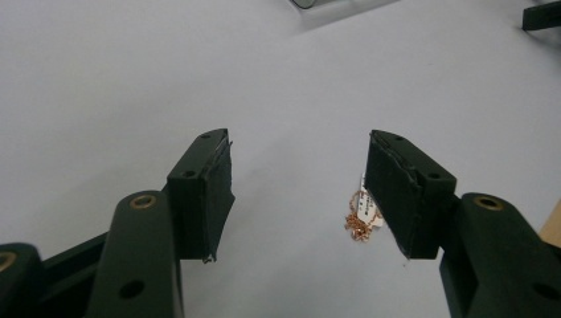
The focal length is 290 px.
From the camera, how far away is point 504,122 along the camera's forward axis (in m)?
0.239

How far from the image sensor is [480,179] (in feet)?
0.650

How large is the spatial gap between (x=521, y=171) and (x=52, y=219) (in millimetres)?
293

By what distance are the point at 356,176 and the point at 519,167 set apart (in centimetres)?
14.4

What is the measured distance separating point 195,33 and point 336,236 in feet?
0.508

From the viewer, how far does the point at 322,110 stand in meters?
0.187

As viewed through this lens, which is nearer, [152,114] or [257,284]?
[257,284]

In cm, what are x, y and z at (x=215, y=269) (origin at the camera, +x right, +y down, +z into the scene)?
(-2.9, 4.8, 12.6)

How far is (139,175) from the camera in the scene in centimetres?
13.6

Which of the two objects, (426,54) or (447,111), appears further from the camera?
(426,54)

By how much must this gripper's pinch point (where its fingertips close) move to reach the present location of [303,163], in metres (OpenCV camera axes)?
(0.003, 0.001, 0.052)

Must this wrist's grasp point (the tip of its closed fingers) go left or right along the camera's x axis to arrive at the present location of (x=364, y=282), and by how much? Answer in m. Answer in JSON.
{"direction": "right", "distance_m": 0.031}

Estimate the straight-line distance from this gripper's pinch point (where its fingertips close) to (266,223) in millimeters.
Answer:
45

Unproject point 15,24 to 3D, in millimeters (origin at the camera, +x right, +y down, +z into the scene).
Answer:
(-144, -73, 155)

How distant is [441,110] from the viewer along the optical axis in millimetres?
222

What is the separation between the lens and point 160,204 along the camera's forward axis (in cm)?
7.3

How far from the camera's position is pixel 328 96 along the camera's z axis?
0.195 metres

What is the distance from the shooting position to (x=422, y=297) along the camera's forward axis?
0.145 m

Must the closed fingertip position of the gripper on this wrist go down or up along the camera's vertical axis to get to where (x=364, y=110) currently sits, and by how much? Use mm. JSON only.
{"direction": "up", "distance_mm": 35}

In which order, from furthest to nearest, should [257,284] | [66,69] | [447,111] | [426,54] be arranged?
[426,54], [447,111], [66,69], [257,284]

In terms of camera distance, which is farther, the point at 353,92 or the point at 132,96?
the point at 353,92

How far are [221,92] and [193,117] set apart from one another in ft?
0.082

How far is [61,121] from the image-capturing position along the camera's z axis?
137 mm

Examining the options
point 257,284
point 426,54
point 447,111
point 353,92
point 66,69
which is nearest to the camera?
point 257,284

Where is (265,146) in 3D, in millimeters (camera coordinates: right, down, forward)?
(-9, -7, 162)

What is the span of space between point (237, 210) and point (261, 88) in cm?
8.1

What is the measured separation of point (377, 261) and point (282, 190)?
0.061 metres
